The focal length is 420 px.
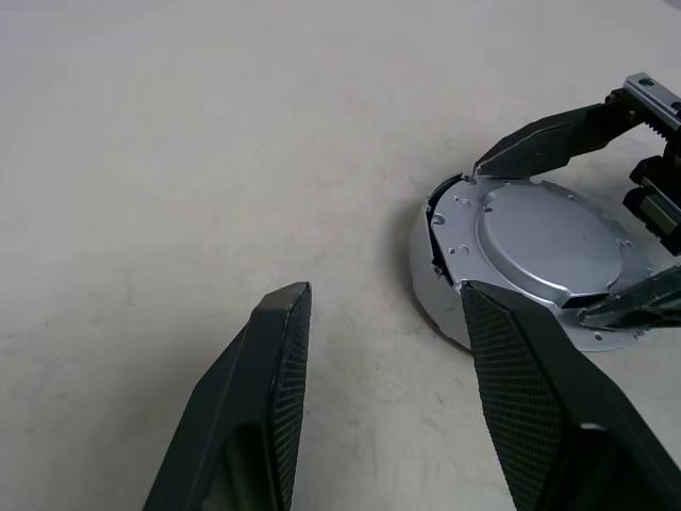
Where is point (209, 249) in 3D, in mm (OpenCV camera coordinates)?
(-54, -3, 173)

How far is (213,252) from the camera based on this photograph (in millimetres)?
172

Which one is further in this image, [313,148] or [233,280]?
[313,148]

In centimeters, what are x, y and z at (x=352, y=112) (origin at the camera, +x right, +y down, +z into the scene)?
(0.7, -8.3, 24.1)

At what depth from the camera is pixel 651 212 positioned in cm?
17.8

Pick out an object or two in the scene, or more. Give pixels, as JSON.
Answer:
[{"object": "motor housing", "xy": [446, 305]}]

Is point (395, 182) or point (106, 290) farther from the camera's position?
point (395, 182)

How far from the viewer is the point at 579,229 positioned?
6.69 inches

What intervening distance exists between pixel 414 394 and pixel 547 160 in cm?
12.1

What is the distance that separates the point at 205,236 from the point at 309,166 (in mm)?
65

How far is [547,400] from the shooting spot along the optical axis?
6.2cm

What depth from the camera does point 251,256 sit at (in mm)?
174

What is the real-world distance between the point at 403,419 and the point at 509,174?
117 mm

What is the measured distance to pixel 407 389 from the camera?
0.149m

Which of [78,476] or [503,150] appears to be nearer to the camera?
[78,476]

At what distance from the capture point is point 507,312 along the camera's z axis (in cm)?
7.7

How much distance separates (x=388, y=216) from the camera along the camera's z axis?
0.197 meters

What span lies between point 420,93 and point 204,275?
7.03 inches
